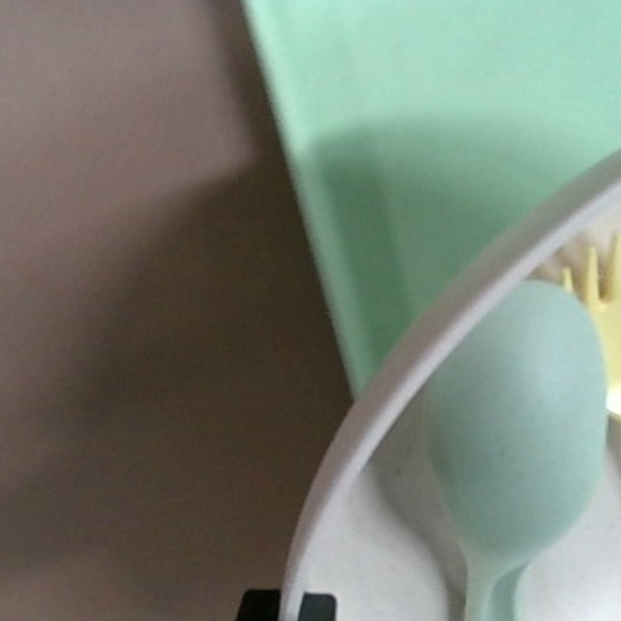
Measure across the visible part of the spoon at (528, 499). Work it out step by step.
Actual size ≈ 2.8 cm
Endpoints: (444, 499), (588, 499)
Size in pixels = 588 − 444 = 144 px
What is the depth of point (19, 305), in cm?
19.8
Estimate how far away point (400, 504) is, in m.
0.159
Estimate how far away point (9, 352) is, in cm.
20.2
